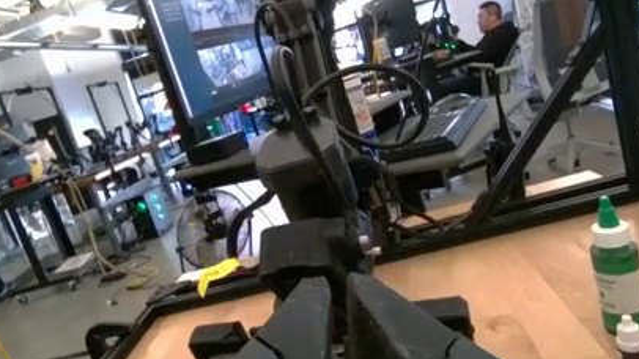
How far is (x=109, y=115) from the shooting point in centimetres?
497.2

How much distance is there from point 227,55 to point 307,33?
959 millimetres

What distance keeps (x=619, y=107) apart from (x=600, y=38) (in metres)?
0.091

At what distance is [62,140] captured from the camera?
4475mm

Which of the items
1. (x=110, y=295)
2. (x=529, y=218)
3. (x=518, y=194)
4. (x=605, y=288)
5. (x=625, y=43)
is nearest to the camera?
(x=605, y=288)

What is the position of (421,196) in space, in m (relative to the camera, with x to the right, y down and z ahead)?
(0.195, 0.033, 1.009)

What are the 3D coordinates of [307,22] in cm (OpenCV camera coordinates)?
(-1.3, -15.2, 50.2)

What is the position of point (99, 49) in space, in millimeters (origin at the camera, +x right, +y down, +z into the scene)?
(-2176, -1284, 4942)

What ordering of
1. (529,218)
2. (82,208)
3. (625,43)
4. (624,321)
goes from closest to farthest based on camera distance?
(624,321), (625,43), (529,218), (82,208)

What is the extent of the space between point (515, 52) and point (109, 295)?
3392 mm

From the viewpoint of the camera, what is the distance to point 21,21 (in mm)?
4732

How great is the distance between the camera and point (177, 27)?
1231mm

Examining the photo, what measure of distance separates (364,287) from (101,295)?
403.5 cm

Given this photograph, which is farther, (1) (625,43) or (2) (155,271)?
(2) (155,271)

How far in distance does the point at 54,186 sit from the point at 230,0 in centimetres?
322.6

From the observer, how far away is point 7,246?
4.574 meters

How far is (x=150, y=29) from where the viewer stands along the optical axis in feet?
3.820

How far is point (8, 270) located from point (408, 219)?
4.865 m

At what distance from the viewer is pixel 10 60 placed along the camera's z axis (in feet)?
16.173

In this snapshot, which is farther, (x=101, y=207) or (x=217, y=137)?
(x=101, y=207)

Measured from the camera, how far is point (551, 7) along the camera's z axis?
3179 mm

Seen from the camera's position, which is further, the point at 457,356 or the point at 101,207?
the point at 101,207

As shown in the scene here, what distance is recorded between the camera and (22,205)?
12.940 ft
